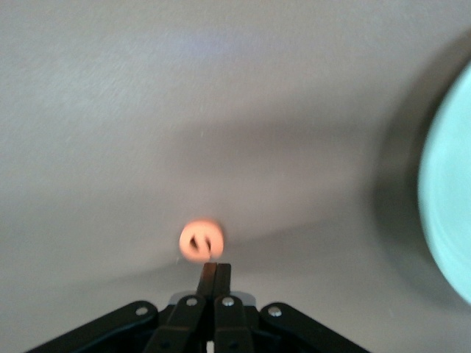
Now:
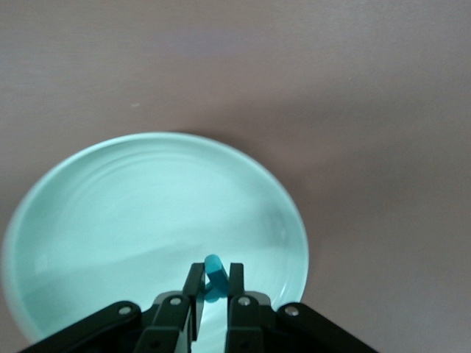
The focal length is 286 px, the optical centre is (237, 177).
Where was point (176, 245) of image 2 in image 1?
out of view
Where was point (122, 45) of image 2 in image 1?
out of view
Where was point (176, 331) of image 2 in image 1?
on the gripper
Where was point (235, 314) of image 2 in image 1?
on the gripper
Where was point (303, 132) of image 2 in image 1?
out of view
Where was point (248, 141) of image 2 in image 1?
out of view
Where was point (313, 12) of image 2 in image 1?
out of view
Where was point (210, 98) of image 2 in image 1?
out of view
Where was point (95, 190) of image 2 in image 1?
out of view
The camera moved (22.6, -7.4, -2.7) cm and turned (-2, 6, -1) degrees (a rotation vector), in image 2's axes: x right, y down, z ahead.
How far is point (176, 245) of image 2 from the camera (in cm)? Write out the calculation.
Same point in image 1: out of view, so can't triangulate
Depth ≈ 21.3 cm
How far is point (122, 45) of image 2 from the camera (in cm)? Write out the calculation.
Same point in image 1: out of view, so can't triangulate
Depth ≈ 17.5 cm
